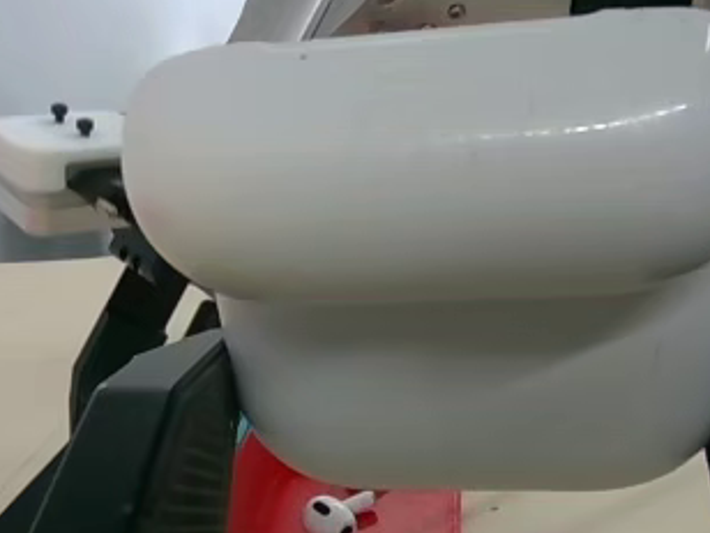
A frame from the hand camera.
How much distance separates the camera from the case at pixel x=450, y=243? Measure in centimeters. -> Close to 7.3cm.
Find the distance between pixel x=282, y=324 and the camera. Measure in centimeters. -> I'd say 8.6cm.
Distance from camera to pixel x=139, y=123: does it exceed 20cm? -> nope
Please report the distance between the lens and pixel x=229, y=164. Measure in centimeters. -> Depth: 7.6cm.
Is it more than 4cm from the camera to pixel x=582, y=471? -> yep
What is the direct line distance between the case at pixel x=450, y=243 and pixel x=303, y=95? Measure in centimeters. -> They're about 1.8cm apart.
